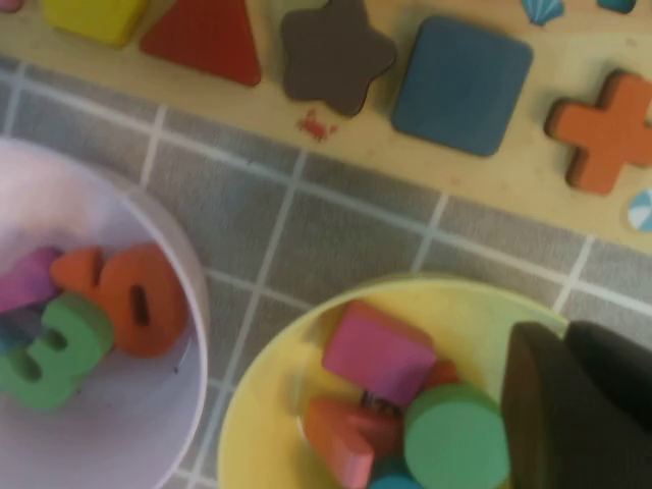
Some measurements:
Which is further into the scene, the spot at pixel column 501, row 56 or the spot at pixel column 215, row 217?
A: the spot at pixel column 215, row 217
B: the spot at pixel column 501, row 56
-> A
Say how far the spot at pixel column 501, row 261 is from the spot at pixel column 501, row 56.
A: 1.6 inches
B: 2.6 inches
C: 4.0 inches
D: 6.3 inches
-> B
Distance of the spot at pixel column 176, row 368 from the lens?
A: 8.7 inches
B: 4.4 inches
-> A
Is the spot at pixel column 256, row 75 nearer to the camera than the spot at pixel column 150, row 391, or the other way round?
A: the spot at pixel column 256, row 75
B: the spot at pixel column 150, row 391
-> A
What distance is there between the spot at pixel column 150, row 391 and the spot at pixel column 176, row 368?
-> 0.6 inches
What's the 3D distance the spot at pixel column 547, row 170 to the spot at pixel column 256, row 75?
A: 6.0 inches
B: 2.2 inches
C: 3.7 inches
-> C
